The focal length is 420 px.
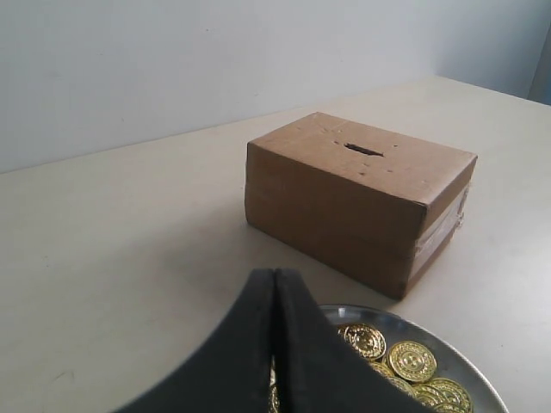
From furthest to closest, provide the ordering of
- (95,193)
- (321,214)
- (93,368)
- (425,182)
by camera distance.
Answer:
(95,193) → (321,214) → (425,182) → (93,368)

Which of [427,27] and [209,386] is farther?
[427,27]

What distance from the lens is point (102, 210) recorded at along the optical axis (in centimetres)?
52.0

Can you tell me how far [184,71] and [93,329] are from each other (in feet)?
1.446

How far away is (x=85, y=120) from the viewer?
0.627 meters

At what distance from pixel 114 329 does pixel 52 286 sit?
92 millimetres

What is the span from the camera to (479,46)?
1125 mm

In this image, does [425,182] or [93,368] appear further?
[425,182]

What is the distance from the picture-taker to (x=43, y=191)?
0.559 m

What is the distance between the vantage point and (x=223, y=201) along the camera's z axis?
541 millimetres

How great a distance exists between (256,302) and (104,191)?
51.5cm

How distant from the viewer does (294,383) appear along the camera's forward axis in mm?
68

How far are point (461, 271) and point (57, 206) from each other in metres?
0.470

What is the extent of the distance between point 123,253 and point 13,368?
14.6 cm

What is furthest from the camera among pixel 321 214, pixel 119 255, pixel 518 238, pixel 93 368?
pixel 518 238

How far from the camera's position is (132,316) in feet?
1.228

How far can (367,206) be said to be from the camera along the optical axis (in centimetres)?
37.4

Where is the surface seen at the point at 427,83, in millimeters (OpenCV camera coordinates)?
(364, -248, 1009)

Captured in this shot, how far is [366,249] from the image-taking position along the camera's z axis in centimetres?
39.4

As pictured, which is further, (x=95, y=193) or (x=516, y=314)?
(x=95, y=193)

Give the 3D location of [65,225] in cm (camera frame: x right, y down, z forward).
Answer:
(-23.9, 4.4, 49.2)

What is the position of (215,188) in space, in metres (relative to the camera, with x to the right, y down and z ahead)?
(-0.078, 0.001, 0.571)

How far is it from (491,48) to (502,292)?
97.4cm
